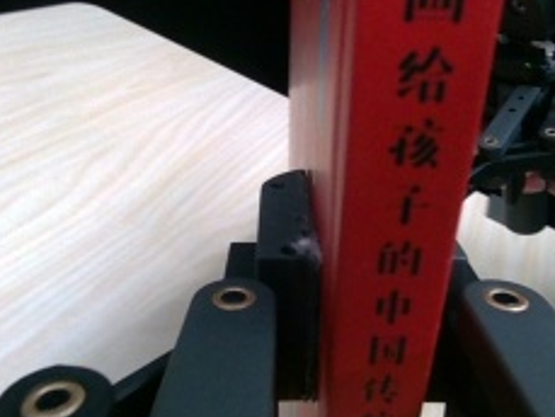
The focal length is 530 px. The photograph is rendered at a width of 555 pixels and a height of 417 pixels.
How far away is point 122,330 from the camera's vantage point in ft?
0.91

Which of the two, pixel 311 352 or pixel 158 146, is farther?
pixel 158 146

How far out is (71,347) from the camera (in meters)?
0.26

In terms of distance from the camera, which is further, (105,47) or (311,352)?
(105,47)

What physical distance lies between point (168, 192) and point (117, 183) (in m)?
0.04

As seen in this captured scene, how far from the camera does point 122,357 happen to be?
0.27m

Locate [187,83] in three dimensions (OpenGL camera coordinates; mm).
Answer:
(-89, 124, -518)

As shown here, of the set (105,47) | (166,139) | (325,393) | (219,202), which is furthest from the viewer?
(105,47)

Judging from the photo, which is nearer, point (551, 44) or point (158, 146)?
point (551, 44)

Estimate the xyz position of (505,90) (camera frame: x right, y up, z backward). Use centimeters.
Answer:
(10.6, 5.4, -23.8)

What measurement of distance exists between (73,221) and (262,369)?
294 millimetres

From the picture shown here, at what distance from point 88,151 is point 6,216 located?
89 millimetres

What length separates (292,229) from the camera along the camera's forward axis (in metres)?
0.09

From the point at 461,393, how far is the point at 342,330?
0.02m

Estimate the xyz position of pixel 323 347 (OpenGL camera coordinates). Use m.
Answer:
(0.006, -0.019, -0.073)

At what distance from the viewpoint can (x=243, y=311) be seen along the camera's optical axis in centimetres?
7.2

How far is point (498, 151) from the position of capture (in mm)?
200

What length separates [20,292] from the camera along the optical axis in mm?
277

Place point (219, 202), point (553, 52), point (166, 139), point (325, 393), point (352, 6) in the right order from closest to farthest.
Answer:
point (352, 6) < point (325, 393) < point (553, 52) < point (219, 202) < point (166, 139)

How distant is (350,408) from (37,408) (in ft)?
0.12

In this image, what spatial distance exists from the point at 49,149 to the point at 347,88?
367 millimetres

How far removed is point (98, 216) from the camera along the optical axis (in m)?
0.34

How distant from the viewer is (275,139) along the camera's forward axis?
478 millimetres
